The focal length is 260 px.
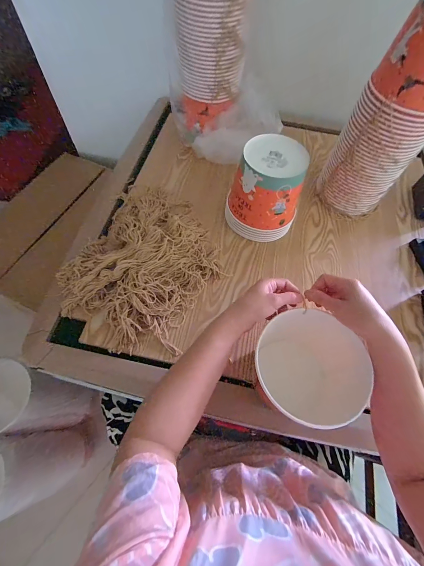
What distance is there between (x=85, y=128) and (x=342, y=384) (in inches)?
53.14

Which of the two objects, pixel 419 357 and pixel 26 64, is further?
pixel 26 64

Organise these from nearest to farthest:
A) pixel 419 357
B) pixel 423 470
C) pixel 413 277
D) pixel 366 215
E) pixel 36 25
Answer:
pixel 423 470 < pixel 419 357 < pixel 413 277 < pixel 366 215 < pixel 36 25

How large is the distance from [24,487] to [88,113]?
1307 millimetres

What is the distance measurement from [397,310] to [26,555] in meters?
1.046

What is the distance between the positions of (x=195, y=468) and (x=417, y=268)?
0.636 meters

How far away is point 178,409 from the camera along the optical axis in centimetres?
35.9

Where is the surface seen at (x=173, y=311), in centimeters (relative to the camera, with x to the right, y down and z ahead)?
(-7.7, 5.7, 52.1)

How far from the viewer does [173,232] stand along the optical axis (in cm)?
55.8

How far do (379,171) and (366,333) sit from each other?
1.291 ft

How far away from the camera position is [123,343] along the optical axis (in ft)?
1.612

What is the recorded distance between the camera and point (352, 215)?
677 millimetres

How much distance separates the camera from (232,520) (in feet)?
0.909

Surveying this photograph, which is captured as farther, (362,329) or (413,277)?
(413,277)

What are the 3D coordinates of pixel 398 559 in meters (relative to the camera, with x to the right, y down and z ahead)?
(0.179, 0.266, 0.254)

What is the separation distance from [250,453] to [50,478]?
0.593 metres

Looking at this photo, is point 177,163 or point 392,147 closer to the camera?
point 392,147

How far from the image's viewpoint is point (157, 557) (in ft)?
0.669

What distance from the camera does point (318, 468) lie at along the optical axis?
526mm

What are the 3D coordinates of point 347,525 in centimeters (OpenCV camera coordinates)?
(14.8, 26.4, 28.8)

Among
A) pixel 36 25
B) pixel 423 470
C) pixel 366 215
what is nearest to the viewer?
pixel 423 470

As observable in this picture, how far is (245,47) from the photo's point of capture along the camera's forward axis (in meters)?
0.610

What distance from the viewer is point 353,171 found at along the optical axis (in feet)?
1.931
